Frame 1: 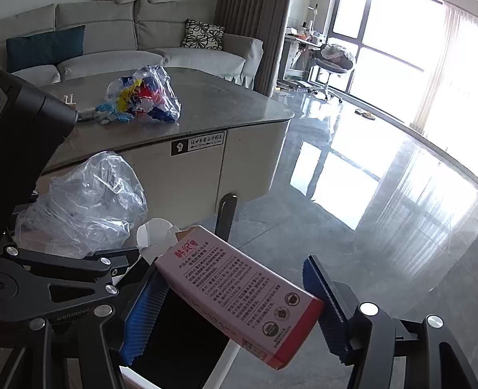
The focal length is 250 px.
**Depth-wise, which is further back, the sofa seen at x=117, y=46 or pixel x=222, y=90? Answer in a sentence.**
That would be the sofa seen at x=117, y=46.

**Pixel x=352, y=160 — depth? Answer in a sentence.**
The depth is 1.54 m.

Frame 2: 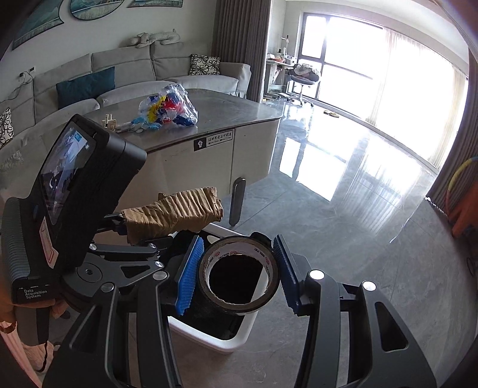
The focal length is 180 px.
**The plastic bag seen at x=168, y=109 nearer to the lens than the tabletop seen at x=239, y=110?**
yes

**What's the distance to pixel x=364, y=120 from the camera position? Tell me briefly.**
2.70 m or so.

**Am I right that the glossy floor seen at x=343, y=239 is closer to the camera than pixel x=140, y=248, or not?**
no

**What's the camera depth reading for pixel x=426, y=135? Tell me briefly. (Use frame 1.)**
Close to 2.65 m.

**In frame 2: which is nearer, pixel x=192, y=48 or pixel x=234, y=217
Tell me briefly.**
Pixel x=234, y=217, by the look of it.

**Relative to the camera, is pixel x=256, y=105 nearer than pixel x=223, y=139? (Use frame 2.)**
no

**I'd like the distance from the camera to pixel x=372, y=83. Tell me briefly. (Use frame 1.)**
Around 3.10 m.

